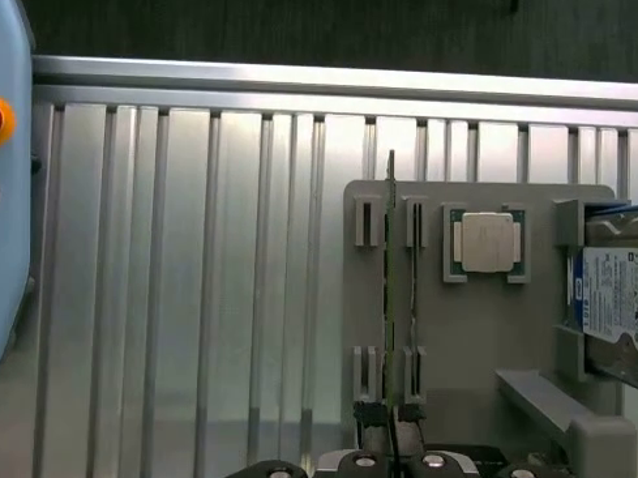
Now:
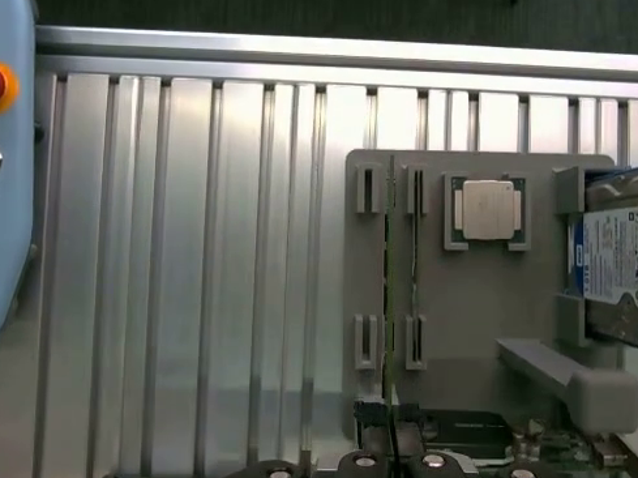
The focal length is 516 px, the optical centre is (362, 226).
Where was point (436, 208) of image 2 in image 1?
[435, 239]
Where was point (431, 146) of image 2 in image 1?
[430, 177]
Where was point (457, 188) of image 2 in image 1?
[456, 220]
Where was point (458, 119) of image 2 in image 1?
[457, 149]
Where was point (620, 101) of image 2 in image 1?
[620, 130]
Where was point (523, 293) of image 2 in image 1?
[522, 324]
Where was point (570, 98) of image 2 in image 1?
[570, 127]
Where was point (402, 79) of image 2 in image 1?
[401, 108]
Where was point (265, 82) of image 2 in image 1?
[263, 112]
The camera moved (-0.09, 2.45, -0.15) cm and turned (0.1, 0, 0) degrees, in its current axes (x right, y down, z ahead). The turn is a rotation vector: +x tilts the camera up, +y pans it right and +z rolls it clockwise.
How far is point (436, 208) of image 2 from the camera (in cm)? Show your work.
Same point in image 1: (435, 239)
Lens distortion: small
Without the rotation = (435, 239) rotated by (-0.1, 0, 0) degrees = (435, 240)
Parallax in y = 240 - 208 = 32 px
Pixels from centre = 240 - 226 = 14 px
Depth = (focal length · move down - pixels from centre · move ahead) / parallax = (516 · 2.45 - 14 · (-0.15)) / 32 = (1264.2 - (-2.1)) / 32 = 1266.3 / 32 = 39.6 cm
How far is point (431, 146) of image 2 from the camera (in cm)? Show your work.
Same point in image 1: (430, 177)
Lens distortion: small
Without the rotation = (430, 177) rotated by (-0.1, 0, 0) degrees = (430, 178)
Parallax in y = 178 - 146 = 32 px
Pixels from centre = 178 - 226 = -48 px
Depth = (focal length · move down - pixels from centre · move ahead) / parallax = (516 · 2.45 - (-48) · (-0.15)) / 32 = (1264.2 - 7.2) / 32 = 1257 / 32 = 39.3 cm
